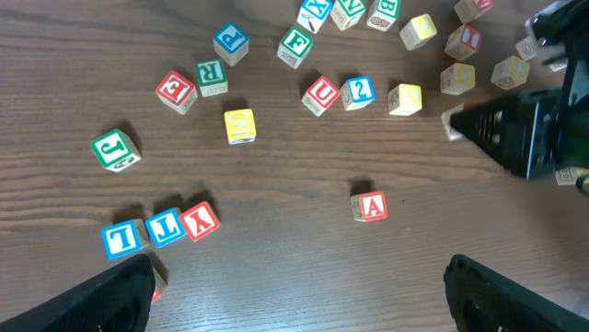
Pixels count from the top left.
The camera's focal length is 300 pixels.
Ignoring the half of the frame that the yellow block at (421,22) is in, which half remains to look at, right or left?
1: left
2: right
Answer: 1: left
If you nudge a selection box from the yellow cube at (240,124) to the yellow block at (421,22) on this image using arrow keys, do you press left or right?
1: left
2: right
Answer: 2: right
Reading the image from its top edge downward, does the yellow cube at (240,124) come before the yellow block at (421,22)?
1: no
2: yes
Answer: 1: no
